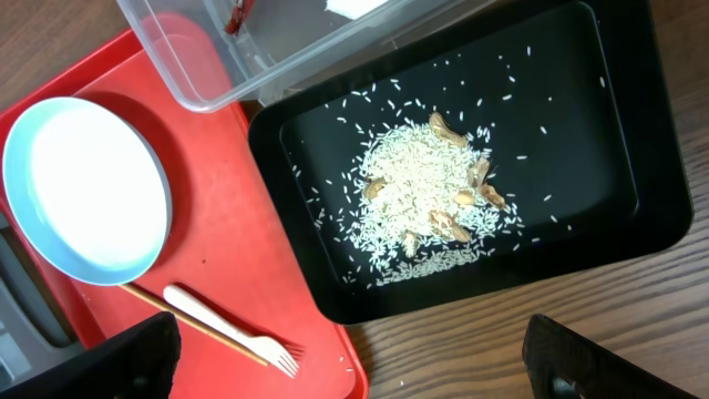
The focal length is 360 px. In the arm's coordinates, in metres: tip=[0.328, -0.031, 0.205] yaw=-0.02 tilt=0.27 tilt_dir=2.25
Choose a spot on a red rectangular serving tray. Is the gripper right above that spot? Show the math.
Red rectangular serving tray: pixel (227, 258)
Going straight down, the gripper lands at: (396, 186)
Offset right in the picture ≈ -0.160 m
Offset up in the picture ≈ -0.079 m
Picture right, in the arm's axes = (cos(yaw), sin(yaw)) = (cos(-0.02), sin(-0.02)) = (1.000, -0.020)
Picture up, in the arm's axes = (-sin(yaw), cos(yaw)) = (0.020, 1.000)
Move = offset right × picture right + offset up × picture up = -0.160 × (1.000, -0.020) + (-0.079) × (0.020, 1.000) = (-0.162, -0.076) m
Goal = tip + move = (0.328, -0.031) + (-0.162, -0.076) = (0.166, -0.107) m
Distance to move = √((-0.162)² + (-0.076)²) = 0.179 m
Lined up (within 0.02 m)? 0.179 ≥ 0.02, so no
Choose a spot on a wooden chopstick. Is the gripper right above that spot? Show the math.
Wooden chopstick: pixel (129, 287)
Going straight down, the gripper lands at: (396, 186)
Offset right in the picture ≈ -0.276 m
Offset up in the picture ≈ -0.120 m
Picture right, in the arm's axes = (cos(yaw), sin(yaw)) = (cos(-0.02), sin(-0.02)) = (1.000, -0.020)
Picture up, in the arm's axes = (-sin(yaw), cos(yaw)) = (0.020, 1.000)
Move = offset right × picture right + offset up × picture up = -0.276 × (1.000, -0.020) + (-0.120) × (0.020, 1.000) = (-0.278, -0.114) m
Goal = tip + move = (0.328, -0.031) + (-0.278, -0.114) = (0.050, -0.145) m
Distance to move = √((-0.278)² + (-0.114)²) = 0.300 m
Lined up (within 0.02 m)? 0.300 ≥ 0.02, so no
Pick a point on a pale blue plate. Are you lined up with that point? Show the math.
Pale blue plate: pixel (86, 188)
Going straight down, the gripper lands at: (396, 186)
Offset right in the picture ≈ -0.309 m
Offset up in the picture ≈ -0.015 m
Picture right, in the arm's axes = (cos(yaw), sin(yaw)) = (cos(-0.02), sin(-0.02)) = (1.000, -0.020)
Picture up, in the arm's axes = (-sin(yaw), cos(yaw)) = (0.020, 1.000)
Move = offset right × picture right + offset up × picture up = -0.309 × (1.000, -0.020) + (-0.015) × (0.020, 1.000) = (-0.309, -0.009) m
Goal = tip + move = (0.328, -0.031) + (-0.309, -0.009) = (0.019, -0.040) m
Distance to move = √((-0.309)² + (-0.009)²) = 0.309 m
Lined up (within 0.02 m)? 0.309 ≥ 0.02, so no
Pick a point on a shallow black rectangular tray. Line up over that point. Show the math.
Shallow black rectangular tray: pixel (604, 162)
Going straight down, the gripper lands at: (396, 186)
Offset right in the picture ≈ 0.152 m
Offset up in the picture ≈ 0.024 m
Picture right, in the arm's axes = (cos(yaw), sin(yaw)) = (cos(-0.02), sin(-0.02)) = (1.000, -0.020)
Picture up, in the arm's axes = (-sin(yaw), cos(yaw)) = (0.020, 1.000)
Move = offset right × picture right + offset up × picture up = 0.152 × (1.000, -0.020) + 0.024 × (0.020, 1.000) = (0.152, 0.021) m
Goal = tip + move = (0.328, -0.031) + (0.152, 0.021) = (0.480, -0.010) m
Distance to move = √(0.152² + 0.021²) = 0.153 m
Lined up before the move (within 0.02 m)? 0.153 ≥ 0.02, so no
